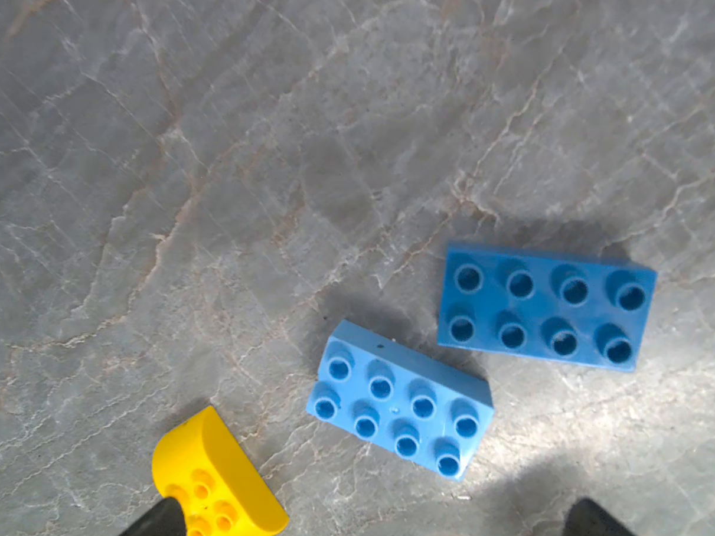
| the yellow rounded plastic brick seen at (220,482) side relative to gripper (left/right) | left |
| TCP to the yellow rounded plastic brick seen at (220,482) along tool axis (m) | 0.052 |
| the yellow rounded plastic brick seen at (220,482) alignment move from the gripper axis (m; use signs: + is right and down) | [-0.066, 0.055] |
